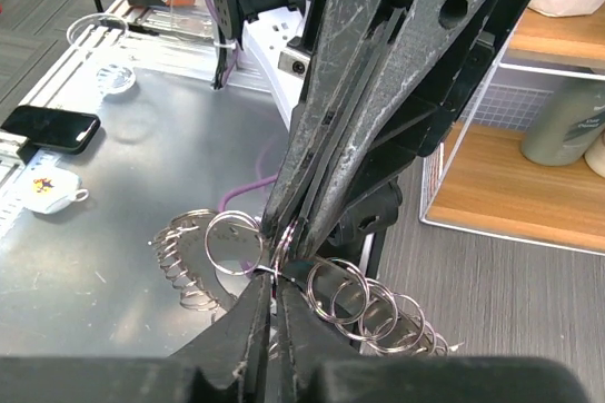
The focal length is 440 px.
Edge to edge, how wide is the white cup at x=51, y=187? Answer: ~7.6 cm
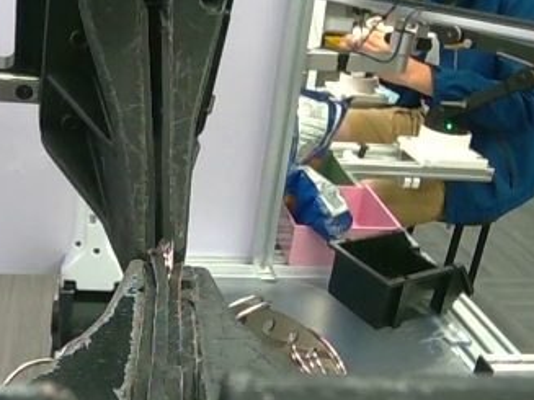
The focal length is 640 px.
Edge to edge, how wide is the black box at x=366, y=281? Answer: ~17.5 cm
